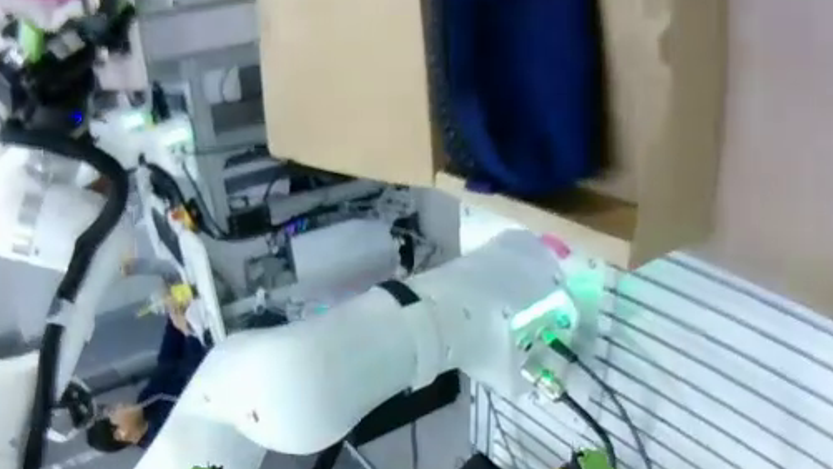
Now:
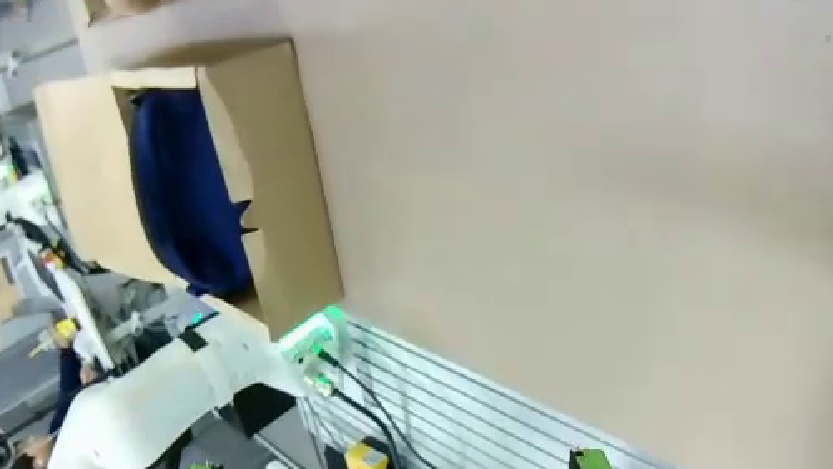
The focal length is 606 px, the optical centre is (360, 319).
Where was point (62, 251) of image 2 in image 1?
[194, 210]
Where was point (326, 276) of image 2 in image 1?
[706, 190]
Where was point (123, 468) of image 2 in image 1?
[280, 444]
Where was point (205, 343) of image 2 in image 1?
[416, 298]
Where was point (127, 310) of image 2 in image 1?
[251, 285]
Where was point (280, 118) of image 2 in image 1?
out of view
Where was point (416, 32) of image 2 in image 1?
out of view
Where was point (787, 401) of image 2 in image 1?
out of view
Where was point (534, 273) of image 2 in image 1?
out of view
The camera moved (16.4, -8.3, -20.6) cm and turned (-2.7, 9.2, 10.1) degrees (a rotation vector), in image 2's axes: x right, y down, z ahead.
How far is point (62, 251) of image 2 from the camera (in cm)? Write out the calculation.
Same point in image 1: (194, 210)
Lens distortion: too large to triangulate
Depth ≈ 215.3 cm
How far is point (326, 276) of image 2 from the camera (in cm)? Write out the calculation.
Same point in image 1: (706, 190)
Lens distortion: too large to triangulate
Depth ≈ 53.9 cm
